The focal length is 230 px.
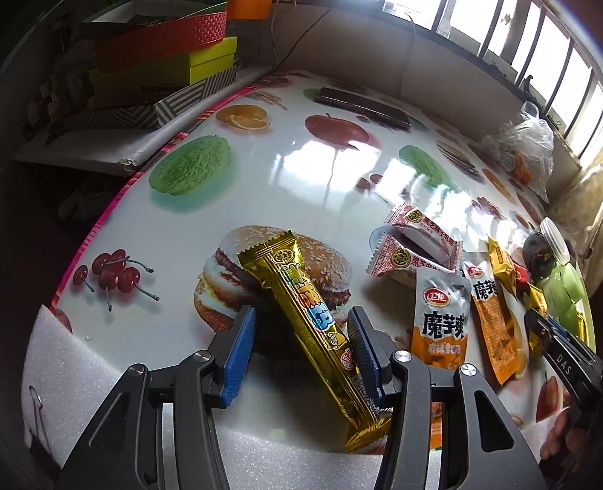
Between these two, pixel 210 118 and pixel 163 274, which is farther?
pixel 210 118

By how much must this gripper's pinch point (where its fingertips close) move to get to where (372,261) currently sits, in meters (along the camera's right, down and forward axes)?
(0.048, -0.030, 0.016)

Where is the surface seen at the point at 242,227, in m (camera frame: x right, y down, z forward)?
(-0.039, -0.018, 0.156)

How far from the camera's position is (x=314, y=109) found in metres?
0.286

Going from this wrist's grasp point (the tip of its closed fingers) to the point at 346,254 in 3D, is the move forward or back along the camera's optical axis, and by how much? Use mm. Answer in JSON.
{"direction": "forward", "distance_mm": 27}

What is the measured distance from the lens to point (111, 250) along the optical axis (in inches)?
5.06

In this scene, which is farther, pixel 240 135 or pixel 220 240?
pixel 240 135

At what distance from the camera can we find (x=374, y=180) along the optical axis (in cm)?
21.1

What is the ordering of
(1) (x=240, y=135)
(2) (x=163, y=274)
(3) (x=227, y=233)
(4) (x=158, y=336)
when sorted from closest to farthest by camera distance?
(4) (x=158, y=336) → (2) (x=163, y=274) → (3) (x=227, y=233) → (1) (x=240, y=135)

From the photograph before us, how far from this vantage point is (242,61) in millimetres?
396

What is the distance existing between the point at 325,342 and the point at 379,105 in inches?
15.78

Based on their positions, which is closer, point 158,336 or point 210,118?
point 158,336

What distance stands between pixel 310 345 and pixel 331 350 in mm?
10

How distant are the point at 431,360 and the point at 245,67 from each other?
2.053 feet

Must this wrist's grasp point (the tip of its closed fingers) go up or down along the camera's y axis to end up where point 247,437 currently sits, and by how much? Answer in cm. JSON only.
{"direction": "down", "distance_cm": 5.9}

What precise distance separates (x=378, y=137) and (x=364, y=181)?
115 mm

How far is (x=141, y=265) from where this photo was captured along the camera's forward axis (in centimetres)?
12.9

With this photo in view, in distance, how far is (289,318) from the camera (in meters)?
0.113

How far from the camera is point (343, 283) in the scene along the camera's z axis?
14.6 cm

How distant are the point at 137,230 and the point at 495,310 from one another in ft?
0.960

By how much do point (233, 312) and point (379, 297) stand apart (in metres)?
0.092

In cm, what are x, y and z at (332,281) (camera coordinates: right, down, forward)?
(2.1, 1.8, 14.5)

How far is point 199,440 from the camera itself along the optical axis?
0.040 m

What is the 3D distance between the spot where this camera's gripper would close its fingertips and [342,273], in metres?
0.040

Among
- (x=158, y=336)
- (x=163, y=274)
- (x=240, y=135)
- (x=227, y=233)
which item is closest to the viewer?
(x=158, y=336)

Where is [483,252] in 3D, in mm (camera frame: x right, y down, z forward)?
(179, -1, 174)

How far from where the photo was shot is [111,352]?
95mm
